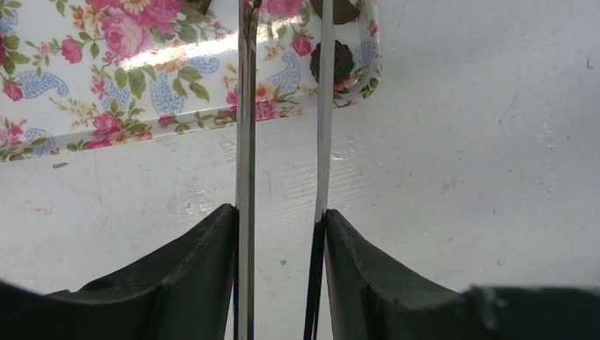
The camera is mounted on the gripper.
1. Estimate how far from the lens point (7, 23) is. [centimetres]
Around 24.6 cm.
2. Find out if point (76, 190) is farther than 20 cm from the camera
Yep.
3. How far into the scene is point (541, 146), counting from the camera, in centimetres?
I'd estimate 27.5 cm.
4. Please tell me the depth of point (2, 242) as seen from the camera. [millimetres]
About 302 mm from the camera.
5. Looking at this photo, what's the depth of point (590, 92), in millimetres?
262 mm.
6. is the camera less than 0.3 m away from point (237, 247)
Yep.
